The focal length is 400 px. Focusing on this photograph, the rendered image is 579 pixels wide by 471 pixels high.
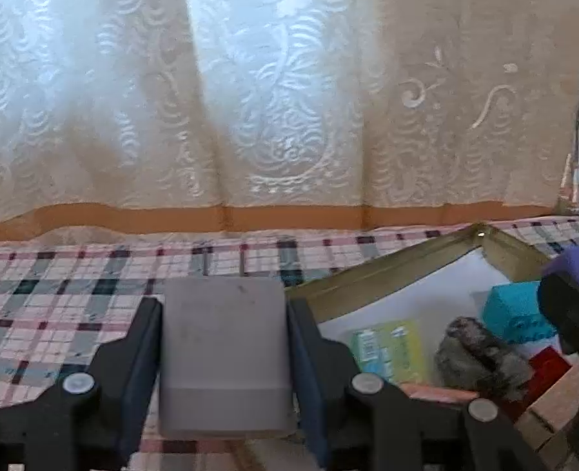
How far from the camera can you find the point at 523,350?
0.25 metres

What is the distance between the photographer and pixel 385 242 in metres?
0.40

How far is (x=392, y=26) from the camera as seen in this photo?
316 millimetres

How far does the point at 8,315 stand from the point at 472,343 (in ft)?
1.13

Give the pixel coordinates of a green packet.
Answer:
(385, 343)

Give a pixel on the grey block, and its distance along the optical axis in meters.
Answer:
(225, 359), 0.095 meters

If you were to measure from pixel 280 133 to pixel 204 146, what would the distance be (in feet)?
0.23

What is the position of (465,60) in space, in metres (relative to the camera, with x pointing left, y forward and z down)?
(-0.177, 0.329, -0.163)

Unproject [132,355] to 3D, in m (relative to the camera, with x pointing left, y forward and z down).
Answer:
(0.035, 0.082, 0.028)

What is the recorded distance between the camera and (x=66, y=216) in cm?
37.3

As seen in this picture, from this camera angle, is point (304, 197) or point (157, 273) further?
point (304, 197)

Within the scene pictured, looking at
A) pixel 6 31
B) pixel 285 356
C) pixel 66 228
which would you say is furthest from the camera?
pixel 66 228

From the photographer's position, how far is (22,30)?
0.901 feet

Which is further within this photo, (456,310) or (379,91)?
(379,91)

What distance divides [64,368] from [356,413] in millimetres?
235

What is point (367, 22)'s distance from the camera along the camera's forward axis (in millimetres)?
314

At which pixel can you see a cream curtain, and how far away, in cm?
(170, 27), 27.6 cm

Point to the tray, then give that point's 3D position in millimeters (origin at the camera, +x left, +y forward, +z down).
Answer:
[394,269], at (-82, 299, 27)

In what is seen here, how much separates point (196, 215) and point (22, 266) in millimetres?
188

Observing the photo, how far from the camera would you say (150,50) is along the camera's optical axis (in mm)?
282

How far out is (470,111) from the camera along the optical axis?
36.0 centimetres
